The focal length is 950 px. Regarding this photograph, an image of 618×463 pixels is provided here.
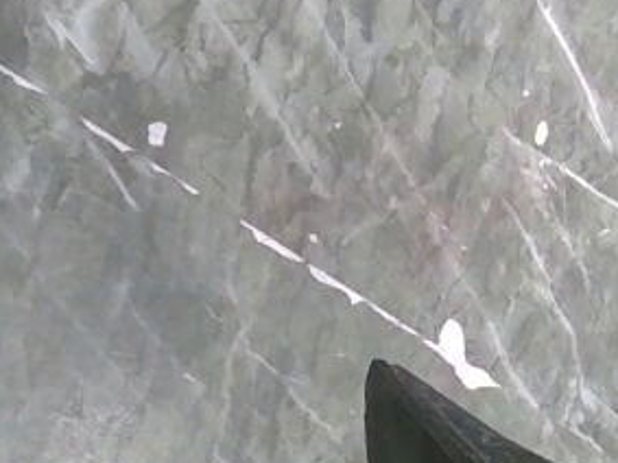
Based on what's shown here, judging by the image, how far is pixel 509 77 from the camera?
0.336 meters

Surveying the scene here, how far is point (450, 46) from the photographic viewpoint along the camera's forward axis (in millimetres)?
323

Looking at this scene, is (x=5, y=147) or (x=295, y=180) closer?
(x=5, y=147)

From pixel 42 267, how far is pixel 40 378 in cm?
3.2

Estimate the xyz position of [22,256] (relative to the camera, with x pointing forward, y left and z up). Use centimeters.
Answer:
(25.6, 8.0, -0.7)

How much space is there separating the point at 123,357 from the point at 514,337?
0.144 metres

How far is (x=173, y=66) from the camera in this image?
0.276m

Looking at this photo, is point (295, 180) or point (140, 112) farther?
point (295, 180)

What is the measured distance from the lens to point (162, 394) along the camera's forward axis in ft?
0.914

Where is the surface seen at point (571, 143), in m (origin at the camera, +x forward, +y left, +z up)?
(0.351, -0.091, 0.031)

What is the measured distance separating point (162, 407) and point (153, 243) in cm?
4.9

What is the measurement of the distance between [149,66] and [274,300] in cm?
8.1

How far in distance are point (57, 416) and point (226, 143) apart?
9.5cm

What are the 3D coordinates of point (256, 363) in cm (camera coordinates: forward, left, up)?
(29.4, 1.7, -4.1)

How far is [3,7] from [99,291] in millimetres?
83

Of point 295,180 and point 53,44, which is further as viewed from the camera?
point 295,180

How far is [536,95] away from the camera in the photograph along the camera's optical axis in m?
0.342

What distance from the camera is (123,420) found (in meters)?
0.273

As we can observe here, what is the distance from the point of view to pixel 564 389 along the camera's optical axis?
35.6cm

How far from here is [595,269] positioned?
0.359 metres

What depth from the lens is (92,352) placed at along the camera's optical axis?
267 mm
